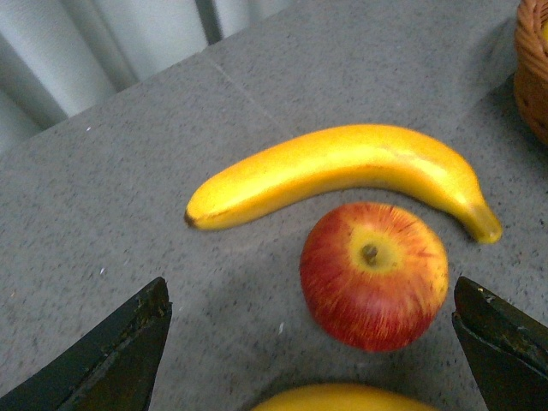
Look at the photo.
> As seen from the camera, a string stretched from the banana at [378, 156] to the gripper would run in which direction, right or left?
Left
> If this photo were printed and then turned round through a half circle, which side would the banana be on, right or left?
Left
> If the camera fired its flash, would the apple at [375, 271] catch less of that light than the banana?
No
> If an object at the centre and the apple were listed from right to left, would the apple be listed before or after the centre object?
Before
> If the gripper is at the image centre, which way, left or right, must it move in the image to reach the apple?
Right
